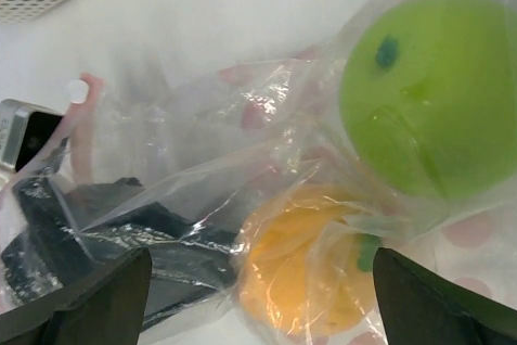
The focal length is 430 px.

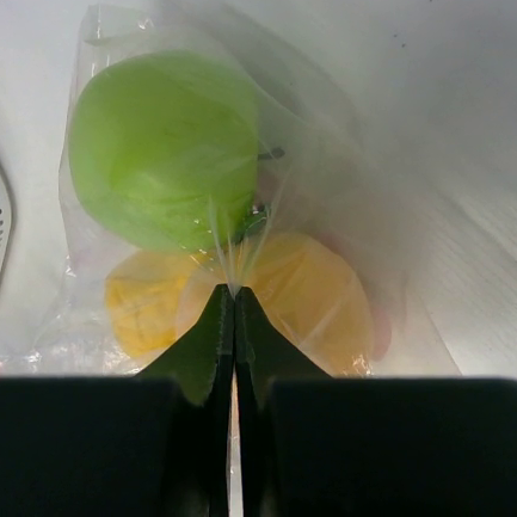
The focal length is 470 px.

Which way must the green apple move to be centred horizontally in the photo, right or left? right
